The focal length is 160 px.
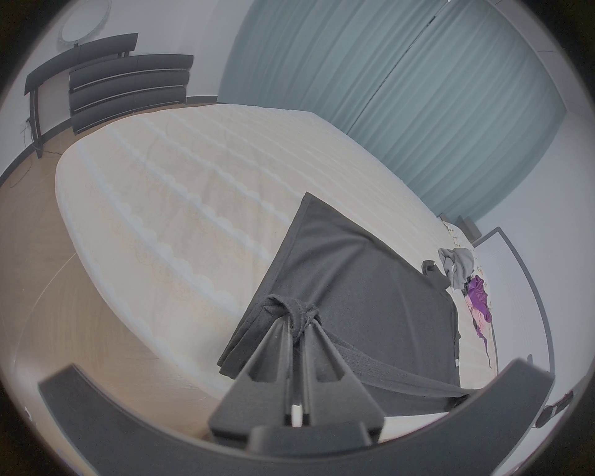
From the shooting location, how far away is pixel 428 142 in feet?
3.452

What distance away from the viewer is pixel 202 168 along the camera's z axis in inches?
9.19

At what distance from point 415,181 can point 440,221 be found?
468mm

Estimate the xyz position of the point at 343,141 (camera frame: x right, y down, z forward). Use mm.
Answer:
(283, -587, 862)

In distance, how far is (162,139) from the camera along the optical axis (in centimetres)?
22.5

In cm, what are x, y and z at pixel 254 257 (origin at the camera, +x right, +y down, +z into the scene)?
(-5.3, 2.4, 19.5)

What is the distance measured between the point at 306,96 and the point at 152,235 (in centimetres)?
175.5

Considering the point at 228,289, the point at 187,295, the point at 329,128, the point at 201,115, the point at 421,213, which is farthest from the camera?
the point at 329,128

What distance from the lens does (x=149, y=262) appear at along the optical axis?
0.131m

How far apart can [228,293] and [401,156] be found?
1706 mm

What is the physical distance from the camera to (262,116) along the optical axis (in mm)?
518

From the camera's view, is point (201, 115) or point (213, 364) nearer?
point (213, 364)

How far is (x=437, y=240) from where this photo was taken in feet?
2.223

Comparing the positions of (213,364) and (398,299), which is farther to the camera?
(398,299)

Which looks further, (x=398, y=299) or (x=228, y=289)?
(x=398, y=299)

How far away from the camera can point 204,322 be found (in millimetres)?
131

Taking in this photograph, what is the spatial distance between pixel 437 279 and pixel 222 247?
1.844 feet

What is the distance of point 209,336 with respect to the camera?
0.126m

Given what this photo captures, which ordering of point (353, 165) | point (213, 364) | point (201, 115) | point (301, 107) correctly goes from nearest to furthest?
point (213, 364)
point (201, 115)
point (353, 165)
point (301, 107)

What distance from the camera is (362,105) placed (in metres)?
1.107

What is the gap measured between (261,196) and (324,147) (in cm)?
47.3

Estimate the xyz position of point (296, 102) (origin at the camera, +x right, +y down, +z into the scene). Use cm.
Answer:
(-0.3, -134.2, 129.8)

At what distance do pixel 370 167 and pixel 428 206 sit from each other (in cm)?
120.7
